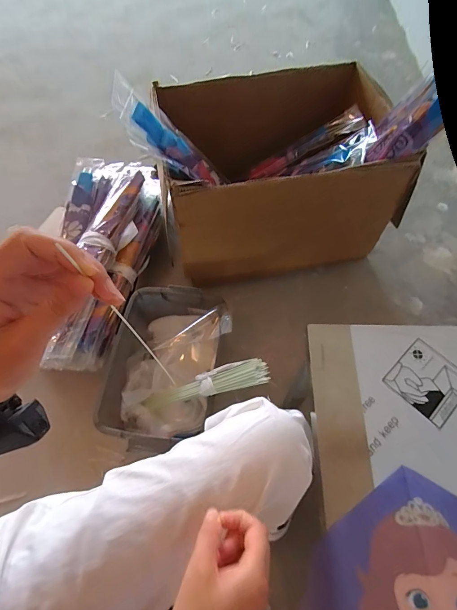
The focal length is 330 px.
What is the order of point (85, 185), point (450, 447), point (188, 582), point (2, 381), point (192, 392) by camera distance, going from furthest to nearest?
point (85, 185) → point (192, 392) → point (450, 447) → point (188, 582) → point (2, 381)

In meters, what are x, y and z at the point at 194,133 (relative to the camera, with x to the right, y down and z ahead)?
(-0.104, -0.528, 1.020)

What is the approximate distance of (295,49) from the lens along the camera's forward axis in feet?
5.536

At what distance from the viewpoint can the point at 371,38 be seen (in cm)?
173.9

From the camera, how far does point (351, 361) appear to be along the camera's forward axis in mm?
472

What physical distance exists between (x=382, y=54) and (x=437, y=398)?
1.989 metres

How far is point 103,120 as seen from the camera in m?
1.489

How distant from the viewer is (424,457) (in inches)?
16.33

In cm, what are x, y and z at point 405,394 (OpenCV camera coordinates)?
(24.4, 12.3, 45.7)

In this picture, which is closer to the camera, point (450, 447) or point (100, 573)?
point (100, 573)

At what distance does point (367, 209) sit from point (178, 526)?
2.781 ft

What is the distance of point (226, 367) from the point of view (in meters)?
0.717

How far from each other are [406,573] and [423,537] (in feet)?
0.138

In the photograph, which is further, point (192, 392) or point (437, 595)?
point (192, 392)

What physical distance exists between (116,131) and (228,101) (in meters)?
0.799

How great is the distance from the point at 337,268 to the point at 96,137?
128.2 centimetres

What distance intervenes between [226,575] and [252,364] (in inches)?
16.23

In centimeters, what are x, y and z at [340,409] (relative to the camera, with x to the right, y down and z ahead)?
(15.5, 14.6, 46.2)

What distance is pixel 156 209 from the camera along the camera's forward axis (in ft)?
3.520

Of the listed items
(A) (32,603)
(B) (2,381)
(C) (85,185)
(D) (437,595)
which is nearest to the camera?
(B) (2,381)

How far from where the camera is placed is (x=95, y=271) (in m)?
0.215

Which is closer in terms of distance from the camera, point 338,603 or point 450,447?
point 338,603

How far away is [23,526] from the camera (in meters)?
0.344
